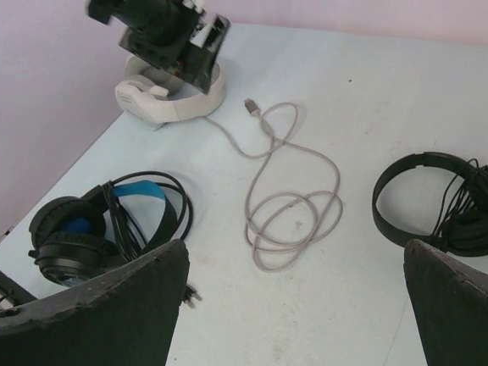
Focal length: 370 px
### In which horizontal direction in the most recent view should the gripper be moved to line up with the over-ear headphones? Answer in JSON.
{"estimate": "right"}

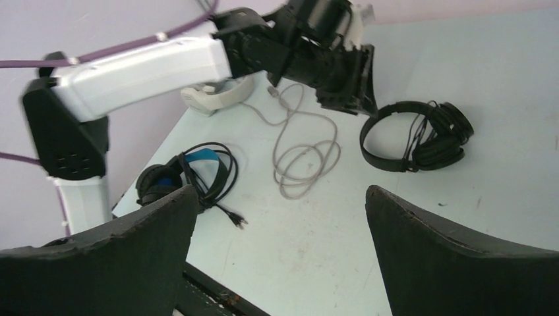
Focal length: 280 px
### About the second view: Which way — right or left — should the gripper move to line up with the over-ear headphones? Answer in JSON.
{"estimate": "right"}

